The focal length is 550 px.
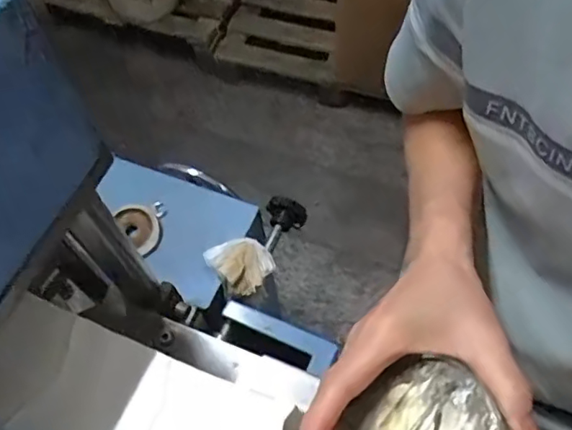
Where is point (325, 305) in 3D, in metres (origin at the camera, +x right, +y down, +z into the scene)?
(0.109, 0.250, 1.525)

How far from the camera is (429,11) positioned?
34.0 centimetres

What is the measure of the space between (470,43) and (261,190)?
131.7 cm

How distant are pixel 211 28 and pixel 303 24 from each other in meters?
0.319

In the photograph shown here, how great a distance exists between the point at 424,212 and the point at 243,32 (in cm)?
161.1

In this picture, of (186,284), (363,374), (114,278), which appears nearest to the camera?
(363,374)

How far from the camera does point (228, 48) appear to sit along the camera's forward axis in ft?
6.110

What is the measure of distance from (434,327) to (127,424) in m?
0.224

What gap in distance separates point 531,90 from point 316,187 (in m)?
1.438

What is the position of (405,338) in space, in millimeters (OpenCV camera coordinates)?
(67, 68, 307)

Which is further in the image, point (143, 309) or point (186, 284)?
point (186, 284)

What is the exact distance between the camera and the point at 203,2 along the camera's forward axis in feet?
6.810

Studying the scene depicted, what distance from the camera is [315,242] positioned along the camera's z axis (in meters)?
1.624

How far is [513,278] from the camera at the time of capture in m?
0.425

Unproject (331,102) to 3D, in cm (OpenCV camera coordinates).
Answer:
(15.4, -37.6, 185.2)

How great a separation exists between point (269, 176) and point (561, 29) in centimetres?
140.3

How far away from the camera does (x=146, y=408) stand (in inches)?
15.37

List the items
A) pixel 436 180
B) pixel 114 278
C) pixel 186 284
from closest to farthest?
pixel 436 180 → pixel 114 278 → pixel 186 284

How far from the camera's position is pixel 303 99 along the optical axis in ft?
5.914

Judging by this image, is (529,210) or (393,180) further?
(393,180)

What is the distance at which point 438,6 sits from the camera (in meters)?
0.329

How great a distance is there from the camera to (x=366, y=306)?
1.522 metres
